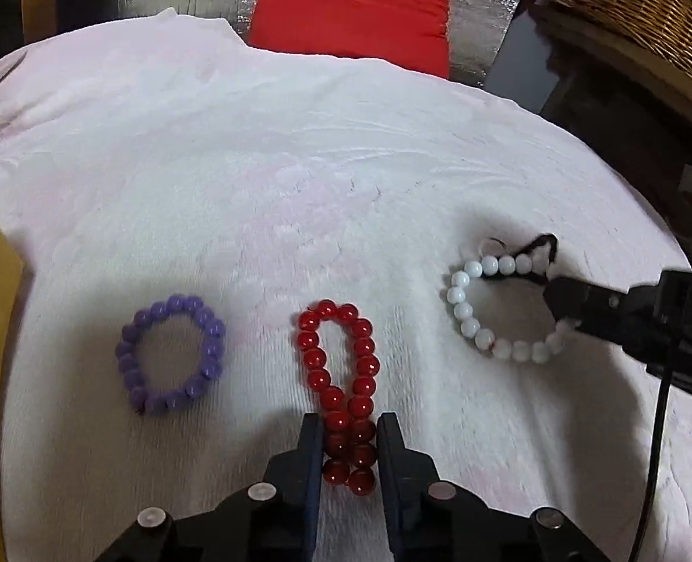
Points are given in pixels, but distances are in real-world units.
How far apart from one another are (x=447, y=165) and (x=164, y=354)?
245 millimetres

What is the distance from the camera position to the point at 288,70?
1.286ft

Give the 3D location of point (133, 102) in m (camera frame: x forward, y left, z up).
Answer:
(0.306, 0.229, 0.205)

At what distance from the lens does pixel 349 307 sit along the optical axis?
0.16 m

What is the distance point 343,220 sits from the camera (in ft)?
0.66

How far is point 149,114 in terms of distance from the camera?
280mm

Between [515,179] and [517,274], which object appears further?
[515,179]

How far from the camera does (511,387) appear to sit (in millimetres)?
150

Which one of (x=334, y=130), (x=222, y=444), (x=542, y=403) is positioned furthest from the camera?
(x=334, y=130)

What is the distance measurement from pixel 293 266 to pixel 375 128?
0.614ft

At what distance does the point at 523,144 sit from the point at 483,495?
40.3 centimetres

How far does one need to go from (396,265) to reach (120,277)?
0.468ft

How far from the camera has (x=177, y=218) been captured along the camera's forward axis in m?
0.18

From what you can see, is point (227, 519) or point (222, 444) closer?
point (227, 519)

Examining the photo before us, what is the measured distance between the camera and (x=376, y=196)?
8.72 inches

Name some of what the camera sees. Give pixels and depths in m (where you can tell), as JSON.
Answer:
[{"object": "purple bracelet", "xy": [171, 355]}, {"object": "white blanket", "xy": [288, 177], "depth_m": 0.219}, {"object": "red bracelet", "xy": [340, 393]}]

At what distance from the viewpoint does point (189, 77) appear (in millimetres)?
358

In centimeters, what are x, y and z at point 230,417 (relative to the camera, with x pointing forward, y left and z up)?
(12.2, 4.3, -5.0)
